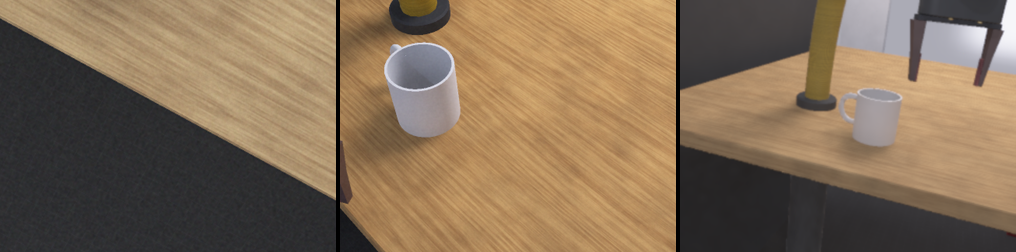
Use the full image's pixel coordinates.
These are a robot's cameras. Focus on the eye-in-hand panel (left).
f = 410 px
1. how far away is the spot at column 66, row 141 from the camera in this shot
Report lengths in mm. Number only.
1200
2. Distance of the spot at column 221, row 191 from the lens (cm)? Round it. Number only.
123
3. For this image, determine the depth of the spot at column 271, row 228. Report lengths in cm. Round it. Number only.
125
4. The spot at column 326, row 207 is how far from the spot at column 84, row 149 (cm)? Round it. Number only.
75
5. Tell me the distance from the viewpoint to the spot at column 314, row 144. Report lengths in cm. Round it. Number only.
31
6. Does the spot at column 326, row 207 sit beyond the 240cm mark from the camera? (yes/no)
no
